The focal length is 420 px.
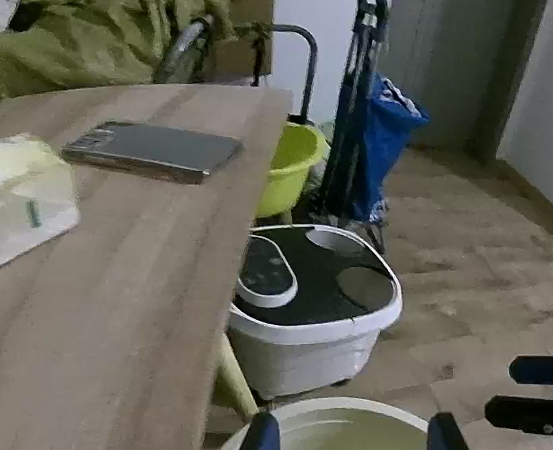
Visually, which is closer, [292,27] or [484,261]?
[292,27]

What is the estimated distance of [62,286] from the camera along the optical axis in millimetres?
224

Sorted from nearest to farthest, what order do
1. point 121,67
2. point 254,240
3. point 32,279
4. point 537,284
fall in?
point 32,279
point 121,67
point 254,240
point 537,284

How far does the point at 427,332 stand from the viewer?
1.16 metres

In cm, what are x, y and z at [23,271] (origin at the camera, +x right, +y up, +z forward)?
(-16.5, -2.0, 23.4)

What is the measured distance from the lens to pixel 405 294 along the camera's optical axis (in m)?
1.31

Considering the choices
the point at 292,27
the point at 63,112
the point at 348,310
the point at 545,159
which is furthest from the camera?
the point at 545,159

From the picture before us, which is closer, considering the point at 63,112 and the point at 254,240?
the point at 63,112

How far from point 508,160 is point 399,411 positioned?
2.40m

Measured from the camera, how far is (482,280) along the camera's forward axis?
1.40 metres

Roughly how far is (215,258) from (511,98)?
247.3 cm

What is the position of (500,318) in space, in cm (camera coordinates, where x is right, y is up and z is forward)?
(75.6, -29.6, 123.3)

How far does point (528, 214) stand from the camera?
6.231 feet

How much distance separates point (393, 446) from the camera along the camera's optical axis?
313 millimetres

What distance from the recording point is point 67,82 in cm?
58.2

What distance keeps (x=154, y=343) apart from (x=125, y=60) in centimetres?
58.0

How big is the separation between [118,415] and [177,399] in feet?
0.09

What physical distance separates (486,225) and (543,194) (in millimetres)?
597

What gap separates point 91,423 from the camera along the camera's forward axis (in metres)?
0.15

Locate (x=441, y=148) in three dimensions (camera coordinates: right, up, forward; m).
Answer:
(1.024, 0.527, 2.496)

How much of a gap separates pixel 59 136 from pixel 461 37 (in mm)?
2326

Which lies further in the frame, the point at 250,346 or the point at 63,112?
the point at 250,346

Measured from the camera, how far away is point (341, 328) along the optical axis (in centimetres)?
74.0
